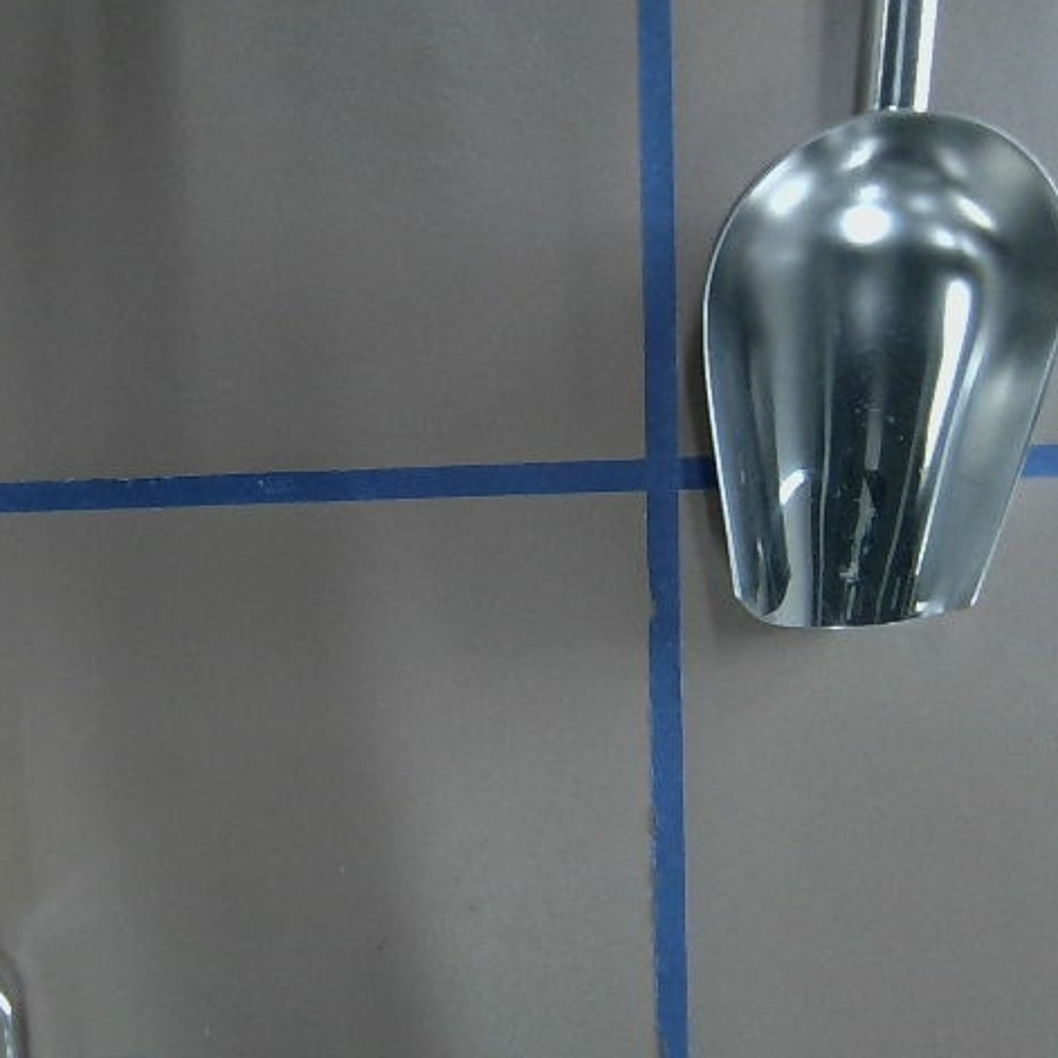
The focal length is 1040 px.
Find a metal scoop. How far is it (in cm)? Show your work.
Location: (874, 360)
Endpoints: (711, 265), (1055, 355)
Size in pixels = √((1055 − 711)² + (355 − 265)²) = 356 px
Real size ≈ 9.6 cm
Distance = focal length × real size / size in pixels = 1040 × 9.6 / 356 = 28.0 cm
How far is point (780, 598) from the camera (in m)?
0.311
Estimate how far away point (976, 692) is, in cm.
32.3
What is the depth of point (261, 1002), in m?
0.343
